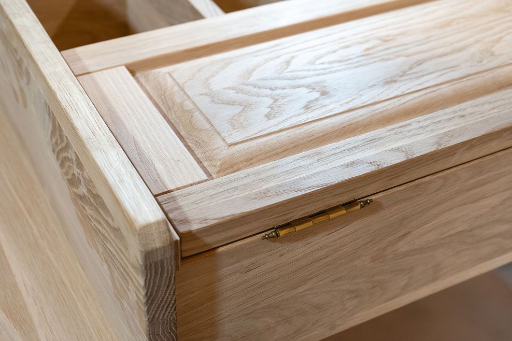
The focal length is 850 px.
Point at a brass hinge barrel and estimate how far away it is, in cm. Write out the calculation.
Position in the image: (315, 218)
Edges: (261, 237), (372, 199)
Size in pixels = √((372 - 261)² + (237 - 199)²) = 117 px
True size ≈ 7.3 cm
Depth = focal length · true size / size in pixels = 850 · 7.3 / 117 = 53.0 cm
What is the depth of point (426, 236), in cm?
62.1
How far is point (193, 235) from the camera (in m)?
0.489
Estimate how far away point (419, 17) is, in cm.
71.3
